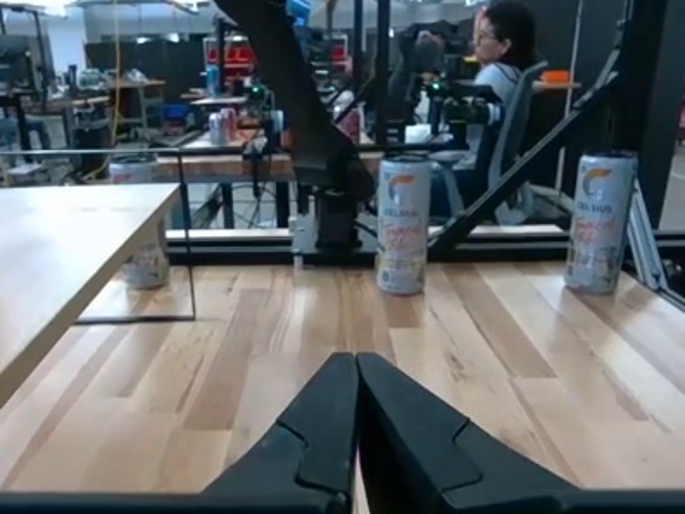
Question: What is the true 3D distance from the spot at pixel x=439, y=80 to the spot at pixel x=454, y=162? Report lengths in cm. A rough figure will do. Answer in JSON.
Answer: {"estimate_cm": 30}

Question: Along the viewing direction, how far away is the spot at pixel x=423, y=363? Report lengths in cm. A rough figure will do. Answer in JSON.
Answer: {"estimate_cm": 50}

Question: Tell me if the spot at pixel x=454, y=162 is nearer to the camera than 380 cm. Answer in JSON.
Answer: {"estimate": true}

